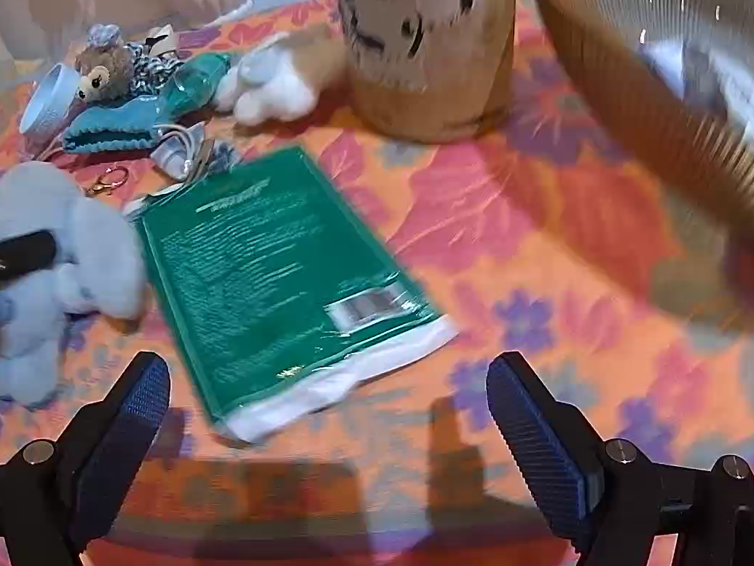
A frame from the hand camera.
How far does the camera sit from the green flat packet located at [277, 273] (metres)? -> Estimated at 0.182 m.
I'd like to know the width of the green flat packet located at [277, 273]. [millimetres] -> 94 mm or so.
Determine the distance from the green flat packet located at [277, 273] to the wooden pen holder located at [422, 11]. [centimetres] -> The distance is about 13.1 cm.
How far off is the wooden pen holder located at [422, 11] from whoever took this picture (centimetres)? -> Approximately 17.9 cm.
